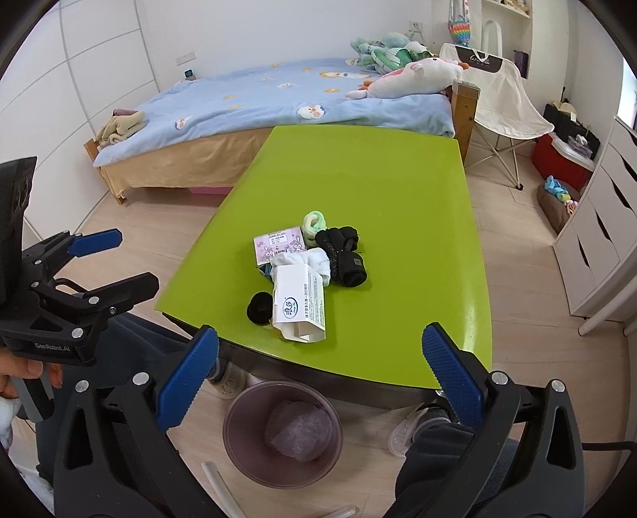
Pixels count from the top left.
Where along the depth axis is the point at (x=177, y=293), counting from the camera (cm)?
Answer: 31.6 centimetres.
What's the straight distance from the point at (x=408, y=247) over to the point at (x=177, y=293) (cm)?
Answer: 33.8 centimetres.
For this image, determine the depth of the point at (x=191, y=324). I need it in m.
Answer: 0.282 metres.
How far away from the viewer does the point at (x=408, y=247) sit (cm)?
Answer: 32.4 centimetres.
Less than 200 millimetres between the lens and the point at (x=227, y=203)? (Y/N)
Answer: N.
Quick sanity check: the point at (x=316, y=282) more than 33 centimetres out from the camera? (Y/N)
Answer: N.
